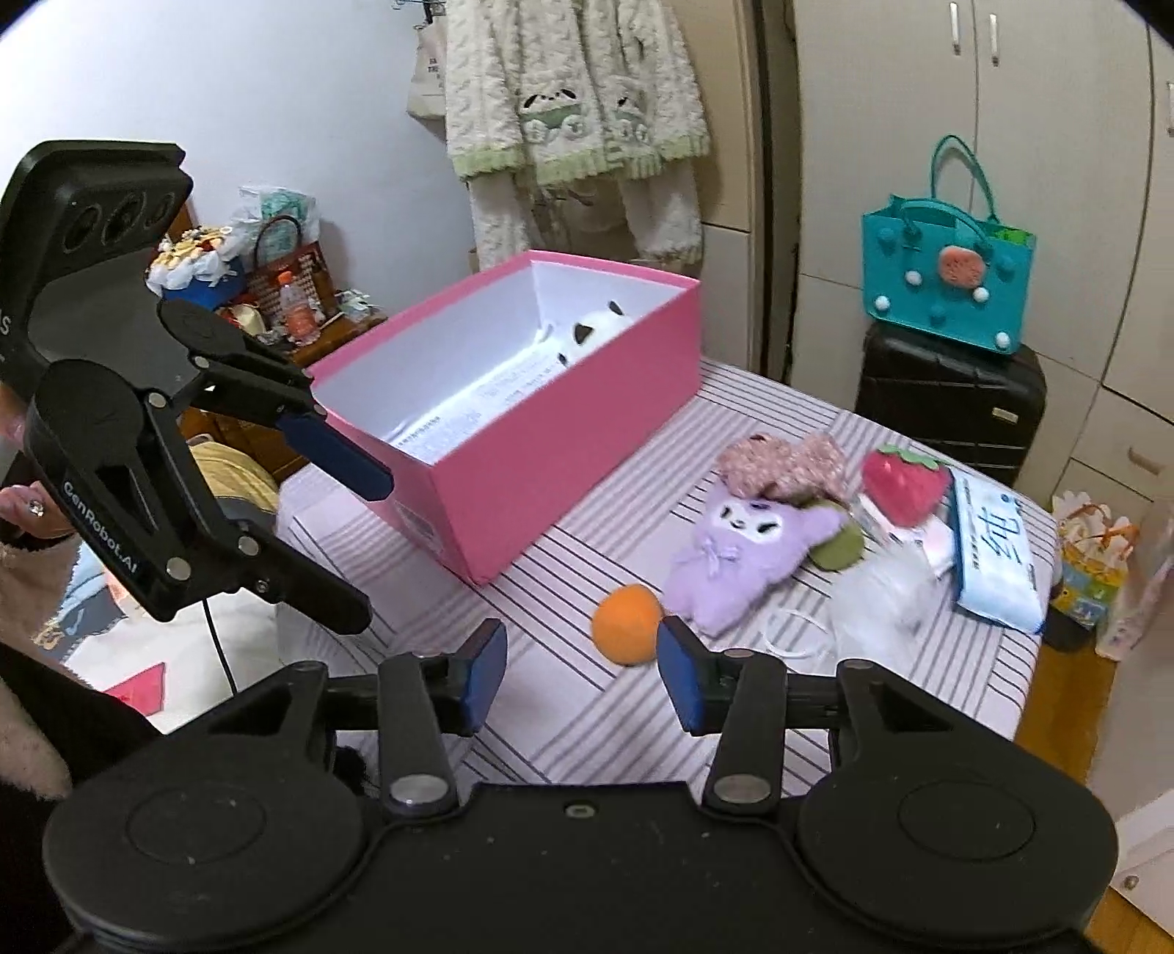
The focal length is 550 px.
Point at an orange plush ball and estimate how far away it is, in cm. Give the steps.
Pixel: (628, 615)
Opposite edges: (617, 664), (635, 584)
Span in pixels = √((635 − 617)² + (664 − 584)²) = 82 px
Physical span ≈ 4.4 cm
Depth = focal length × physical span / span in pixels = 550 × 4.4 / 82 = 29.5 cm
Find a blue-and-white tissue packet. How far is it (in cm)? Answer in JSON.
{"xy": [995, 555], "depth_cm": 27.8}
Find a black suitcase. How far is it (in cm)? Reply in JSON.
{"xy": [947, 401], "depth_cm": 73.3}
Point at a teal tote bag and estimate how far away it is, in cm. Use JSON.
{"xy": [947, 283], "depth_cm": 66.3}
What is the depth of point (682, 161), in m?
1.03
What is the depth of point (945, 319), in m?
0.70
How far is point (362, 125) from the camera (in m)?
1.09
